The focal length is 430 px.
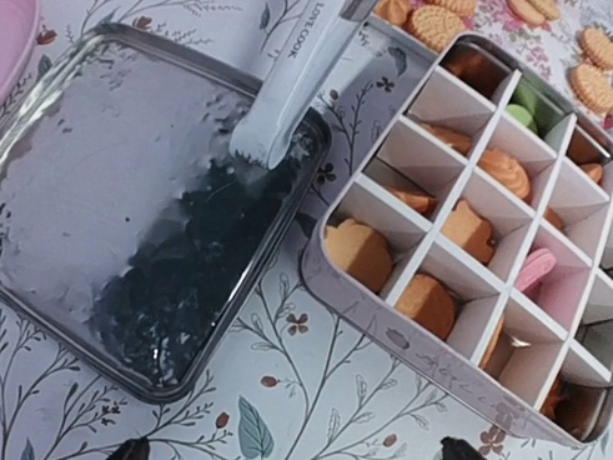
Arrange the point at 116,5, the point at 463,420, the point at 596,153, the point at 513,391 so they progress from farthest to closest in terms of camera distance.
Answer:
the point at 116,5
the point at 596,153
the point at 463,420
the point at 513,391

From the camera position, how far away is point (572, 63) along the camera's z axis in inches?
12.45

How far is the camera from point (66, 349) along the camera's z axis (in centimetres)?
19.1

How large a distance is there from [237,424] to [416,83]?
241 mm

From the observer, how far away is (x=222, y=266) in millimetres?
215

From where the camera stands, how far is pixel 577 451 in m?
0.212

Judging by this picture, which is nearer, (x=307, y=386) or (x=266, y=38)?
(x=307, y=386)

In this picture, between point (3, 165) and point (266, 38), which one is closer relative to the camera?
point (3, 165)

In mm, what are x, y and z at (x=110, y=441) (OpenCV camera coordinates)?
(-99, 106, 180)

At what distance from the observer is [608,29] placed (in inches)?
13.02

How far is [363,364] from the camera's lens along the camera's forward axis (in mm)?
213

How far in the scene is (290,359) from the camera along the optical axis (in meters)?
0.208

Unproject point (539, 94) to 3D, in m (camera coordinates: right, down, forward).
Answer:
(0.149, -0.087, 0.235)

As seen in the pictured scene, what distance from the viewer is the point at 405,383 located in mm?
212

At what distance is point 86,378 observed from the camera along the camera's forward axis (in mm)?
189

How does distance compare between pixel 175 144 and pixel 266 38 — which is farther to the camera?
pixel 266 38

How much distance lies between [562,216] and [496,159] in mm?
77

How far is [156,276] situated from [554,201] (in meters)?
0.240

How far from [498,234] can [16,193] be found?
0.281 metres

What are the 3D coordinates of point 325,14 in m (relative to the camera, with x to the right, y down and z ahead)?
(0.011, -0.118, 0.213)

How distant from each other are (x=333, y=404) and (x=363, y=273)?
0.226ft

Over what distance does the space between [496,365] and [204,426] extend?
16.1cm

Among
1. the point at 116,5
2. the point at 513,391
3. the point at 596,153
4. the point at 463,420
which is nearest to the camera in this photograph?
the point at 513,391
